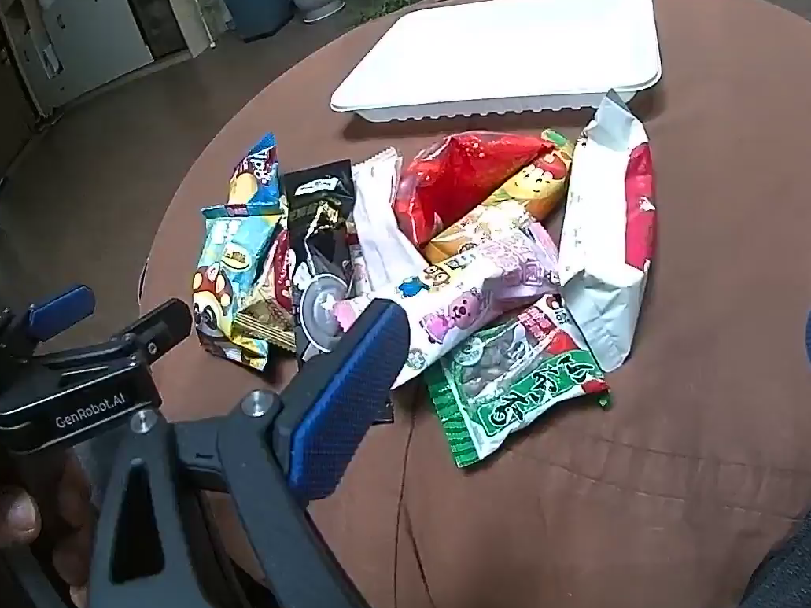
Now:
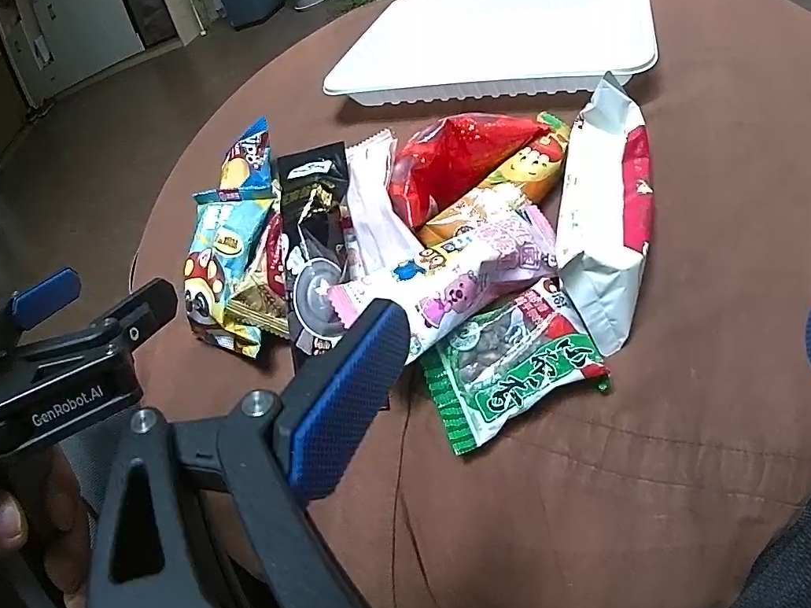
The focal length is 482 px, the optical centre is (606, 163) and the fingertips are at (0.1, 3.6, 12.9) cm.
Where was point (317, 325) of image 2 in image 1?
[322, 339]
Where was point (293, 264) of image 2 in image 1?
[300, 280]
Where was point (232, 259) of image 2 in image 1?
[240, 273]
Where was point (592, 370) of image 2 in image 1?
[593, 385]
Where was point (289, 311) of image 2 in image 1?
[295, 325]
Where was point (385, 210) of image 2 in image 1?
[390, 227]
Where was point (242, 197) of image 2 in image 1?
[250, 212]
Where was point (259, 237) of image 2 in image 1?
[267, 252]
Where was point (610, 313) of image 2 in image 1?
[612, 329]
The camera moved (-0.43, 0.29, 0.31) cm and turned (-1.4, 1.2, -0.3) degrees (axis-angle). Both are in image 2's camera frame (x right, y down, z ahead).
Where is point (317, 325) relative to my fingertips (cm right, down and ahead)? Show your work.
In image 1: (322, 339)
Lens distortion: too large to triangulate
Estimated depth ≈ 19.0 cm
Right of the camera ≈ -13.8 cm
Down from the camera ≈ 7.7 cm
Offset = (right, down, depth) - fingertips = (-13.8, 7.7, 19.0) - (0.1, 3.6, 12.9) = (-13.9, 4.1, 6.1) cm
Between the fingers? no
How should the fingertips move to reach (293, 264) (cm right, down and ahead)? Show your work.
In image 1: (300, 280)
Lens distortion: too large to triangulate
Estimated depth ≈ 20.2 cm
Right of the camera ≈ -15.8 cm
Down from the camera ≈ 5.1 cm
Offset = (right, down, depth) - fingertips = (-15.8, 5.1, 20.2) - (0.1, 3.6, 12.9) = (-15.9, 1.5, 7.3) cm
Between the fingers? no
